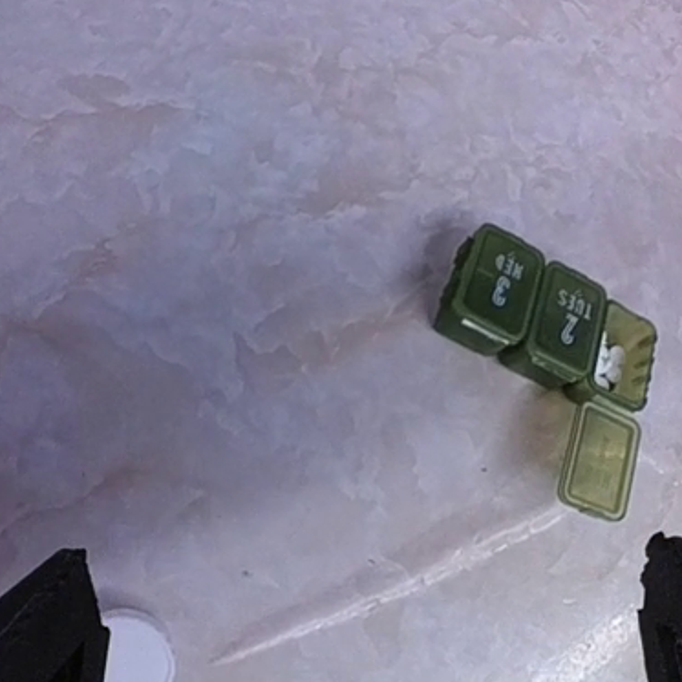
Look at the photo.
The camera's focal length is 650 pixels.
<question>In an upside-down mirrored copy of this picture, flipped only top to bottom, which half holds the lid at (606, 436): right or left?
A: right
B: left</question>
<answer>A</answer>
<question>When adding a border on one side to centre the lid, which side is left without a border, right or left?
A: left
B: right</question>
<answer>A</answer>
